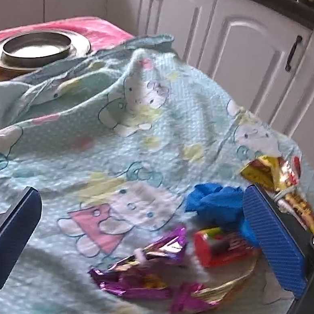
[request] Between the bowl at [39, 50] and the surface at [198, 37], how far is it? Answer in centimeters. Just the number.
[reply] 74.4
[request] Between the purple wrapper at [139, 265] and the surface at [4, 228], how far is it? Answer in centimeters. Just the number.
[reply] 11.9
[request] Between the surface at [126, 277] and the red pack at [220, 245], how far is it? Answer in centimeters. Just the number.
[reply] 7.9
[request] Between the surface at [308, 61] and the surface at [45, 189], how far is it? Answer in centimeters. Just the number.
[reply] 78.4
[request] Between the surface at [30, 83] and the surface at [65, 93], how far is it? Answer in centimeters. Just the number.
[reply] 6.0
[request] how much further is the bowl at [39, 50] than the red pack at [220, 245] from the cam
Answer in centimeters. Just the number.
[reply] 20.0
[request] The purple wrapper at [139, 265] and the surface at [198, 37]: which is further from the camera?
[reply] surface at [198, 37]
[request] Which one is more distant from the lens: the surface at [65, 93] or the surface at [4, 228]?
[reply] surface at [65, 93]
